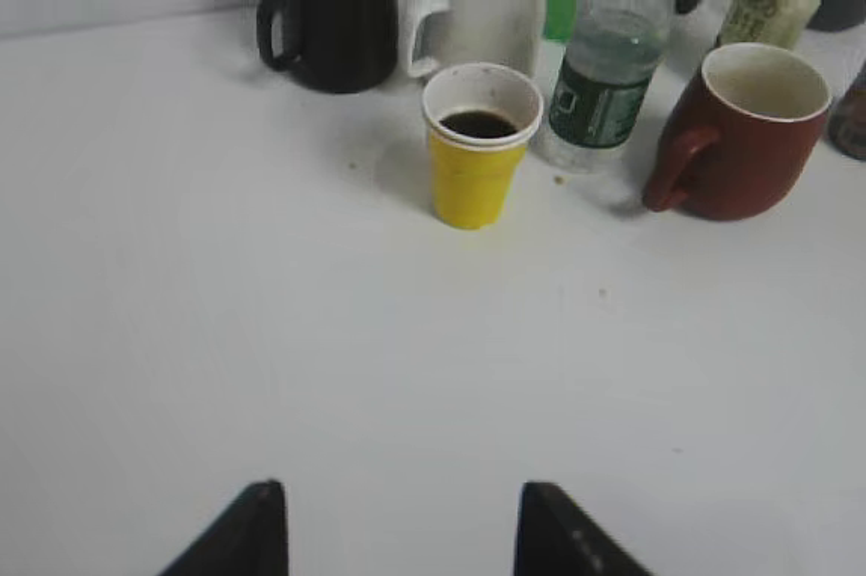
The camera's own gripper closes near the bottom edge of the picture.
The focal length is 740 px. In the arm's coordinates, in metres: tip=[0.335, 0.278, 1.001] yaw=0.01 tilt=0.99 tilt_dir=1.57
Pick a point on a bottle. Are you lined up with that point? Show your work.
Bottle: at (616, 49)
Spot straight below the gripper: below the image
Error right in the image ~ 0.137 m
Error up in the image ~ 0.364 m
Image right, in the arm's axes = (cos(yaw), sin(yaw)) = (cos(0.01), sin(0.01)) = (1.000, 0.010)
Image up, in the arm's axes = (-sin(yaw), cos(yaw)) = (-0.010, 1.000)
Move = error right * image right + error up * image up = 0.137 * (1.000, 0.010) + 0.364 * (-0.010, 1.000) = (0.133, 0.365) m
Goal = tip + move = (0.335, 0.278) + (0.133, 0.365) = (0.468, 0.643) m
Length of the move = sqrt(0.133**2 + 0.365**2) = 0.388 m
Lined up (within 0.02 m)? 0.388 >= 0.02, so no
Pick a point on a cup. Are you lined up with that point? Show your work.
Cup: at (743, 128)
Spot straight below the gripper: below the image
Error right in the image ~ 0.209 m
Error up in the image ~ 0.318 m
Image right, in the arm's axes = (cos(yaw), sin(yaw)) = (cos(0.01), sin(0.01)) = (1.000, 0.010)
Image up, in the arm's axes = (-sin(yaw), cos(yaw)) = (-0.010, 1.000)
Move = error right * image right + error up * image up = 0.209 * (1.000, 0.010) + 0.318 * (-0.010, 1.000) = (0.206, 0.320) m
Goal = tip + move = (0.335, 0.278) + (0.206, 0.320) = (0.541, 0.598) m
Length of the move = sqrt(0.206**2 + 0.320**2) = 0.381 m
Lined up (within 0.02 m)? 0.381 >= 0.02, so no
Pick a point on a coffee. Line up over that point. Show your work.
Coffee: at (479, 124)
Spot straight below the gripper: below the image
Error right in the image ~ 0.058 m
Error up in the image ~ 0.342 m
Image right, in the arm's axes = (cos(yaw), sin(yaw)) = (cos(0.01), sin(0.01)) = (1.000, 0.010)
Image up, in the arm's axes = (-sin(yaw), cos(yaw)) = (-0.010, 1.000)
Move = error right * image right + error up * image up = 0.058 * (1.000, 0.010) + 0.342 * (-0.010, 1.000) = (0.055, 0.343) m
Goal = tip + move = (0.335, 0.278) + (0.055, 0.343) = (0.390, 0.621) m
Length of the move = sqrt(0.055**2 + 0.343**2) = 0.347 m
Lined up already (within 0.02 m)? 0.347 >= 0.02, so no
